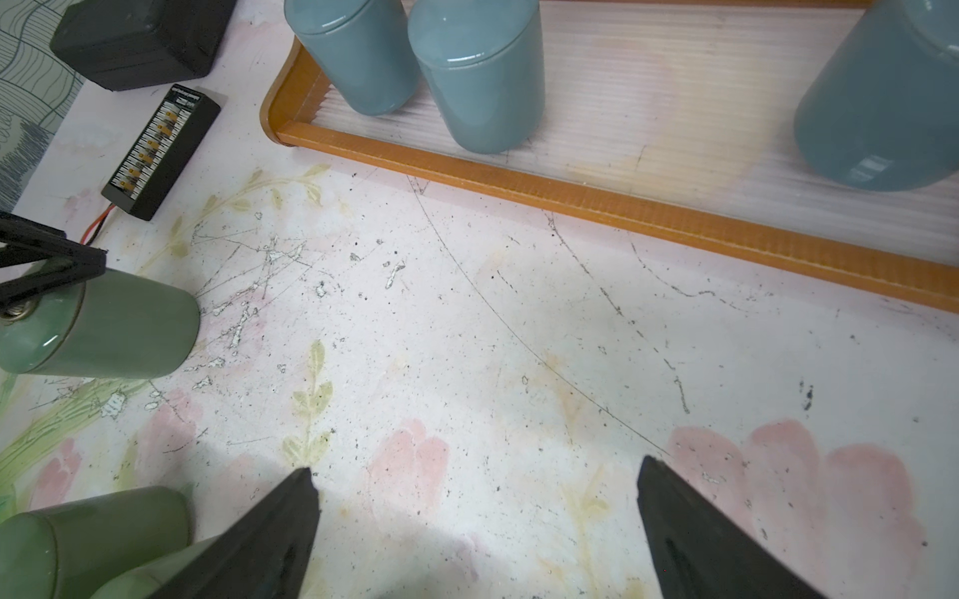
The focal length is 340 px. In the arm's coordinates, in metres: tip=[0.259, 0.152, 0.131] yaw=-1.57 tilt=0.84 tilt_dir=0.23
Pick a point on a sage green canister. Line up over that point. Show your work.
Sage green canister: pixel (118, 325)
Where the gripper would land: (525, 451)
Error right in the picture ≈ -0.292 m
Error up in the picture ≈ 0.077 m
Picture right, in the arm's axes = (cos(yaw), sin(yaw)) = (cos(-1.57), sin(-1.57)) = (0.001, -1.000)
Picture up, in the arm's axes = (-sin(yaw), cos(yaw)) = (1.000, 0.001)
Move = error right × picture right + error up × picture up = -0.292 × (0.001, -1.000) + 0.077 × (1.000, 0.001) = (0.077, 0.292) m
New position = tip + move = (0.259, 0.152) + (0.077, 0.292) = (0.336, 0.444) m
Length of the move = √(0.077² + 0.292²) = 0.302 m
Lined up before the move (within 0.02 m)? 0.302 ≥ 0.02, so no
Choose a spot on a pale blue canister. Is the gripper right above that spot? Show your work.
Pale blue canister: pixel (477, 40)
Where the gripper would land: (525, 451)
Error right in the picture ≈ -0.004 m
Error up in the picture ≈ 0.186 m
Picture right, in the arm's axes = (cos(yaw), sin(yaw)) = (cos(-1.57), sin(-1.57)) = (0.001, -1.000)
Picture up, in the arm's axes = (-sin(yaw), cos(yaw)) = (1.000, 0.001)
Move = error right × picture right + error up × picture up = -0.004 × (0.001, -1.000) + 0.186 × (1.000, 0.001) = (0.186, 0.004) m
New position = tip + move = (0.259, 0.152) + (0.186, 0.004) = (0.445, 0.156) m
Length of the move = √(0.186² + 0.004²) = 0.186 m
Lined up (within 0.02 m)? 0.186 ≥ 0.02, so no
